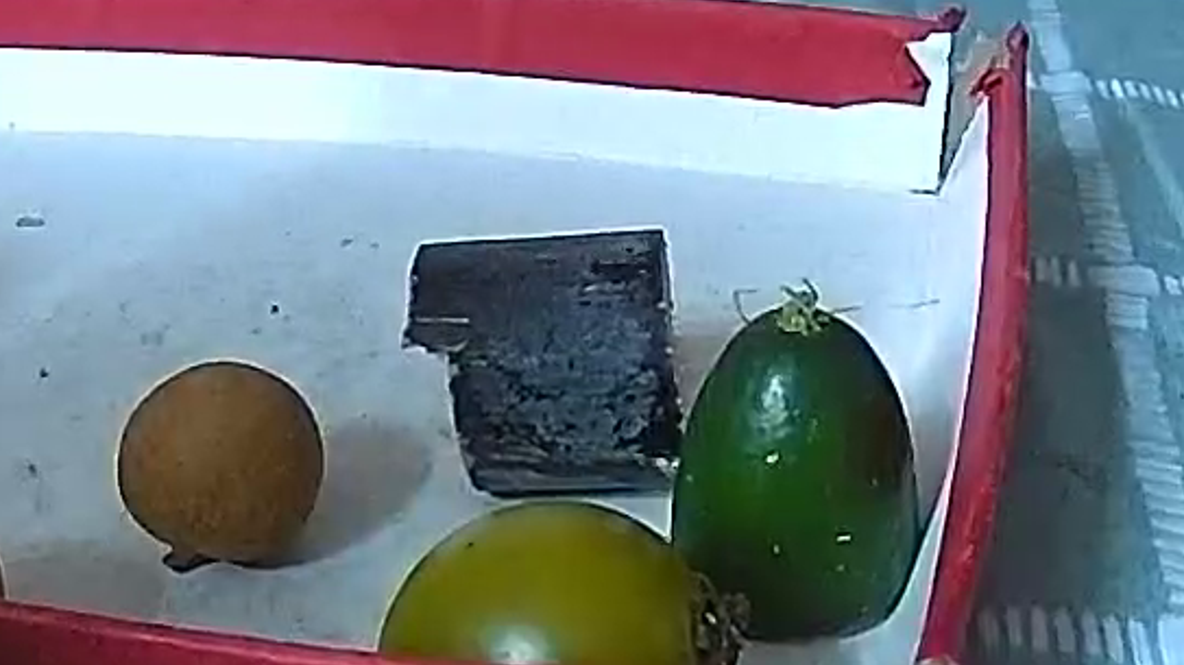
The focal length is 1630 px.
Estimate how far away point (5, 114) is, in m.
0.34
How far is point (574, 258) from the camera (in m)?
0.21
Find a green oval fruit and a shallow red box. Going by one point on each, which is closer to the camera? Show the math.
Green oval fruit: at (803, 522), depth ≈ 19.1 cm
Shallow red box: at (293, 110), depth ≈ 32.3 cm
Comparison: 19.1 < 32.3
Closer to the camera: green oval fruit
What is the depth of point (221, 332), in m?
0.27
